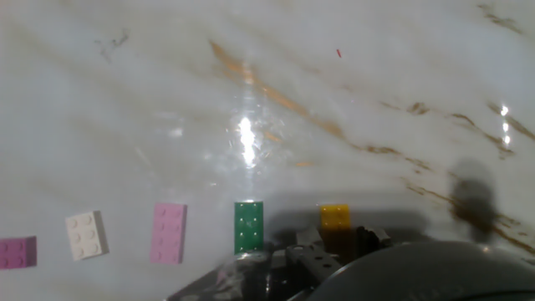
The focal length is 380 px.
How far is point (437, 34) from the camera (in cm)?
23.2
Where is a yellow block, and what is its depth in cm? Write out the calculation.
Location: (335, 212)
Edge pixels: (321, 218), (350, 216)
Size in the image = √((350 - 321)² + (218 - 216)²) = 29 px
Real size ≈ 1.6 cm
Depth = focal length × real size / size in the image = 380 × 1.6 / 29 = 21.0 cm
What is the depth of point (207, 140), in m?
0.223
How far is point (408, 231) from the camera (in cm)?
22.2
